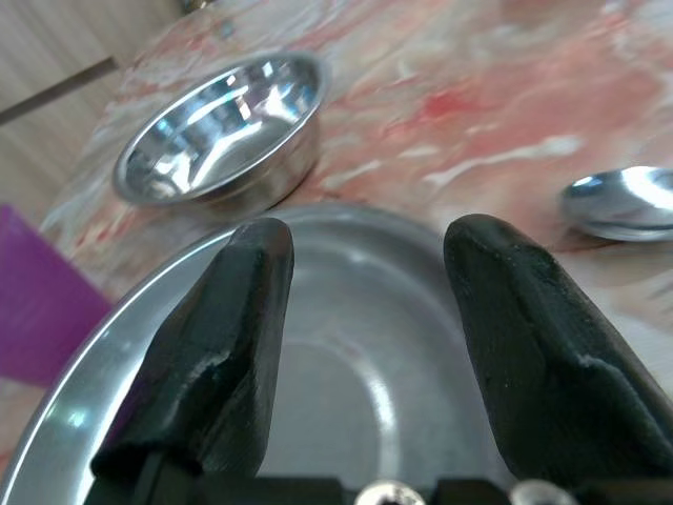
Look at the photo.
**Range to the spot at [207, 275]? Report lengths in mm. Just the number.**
70

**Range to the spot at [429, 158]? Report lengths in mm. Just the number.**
229

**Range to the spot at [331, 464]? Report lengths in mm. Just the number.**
140

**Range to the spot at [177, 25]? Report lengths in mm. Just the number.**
945

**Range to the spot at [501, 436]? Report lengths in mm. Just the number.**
74

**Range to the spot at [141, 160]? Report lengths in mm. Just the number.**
277

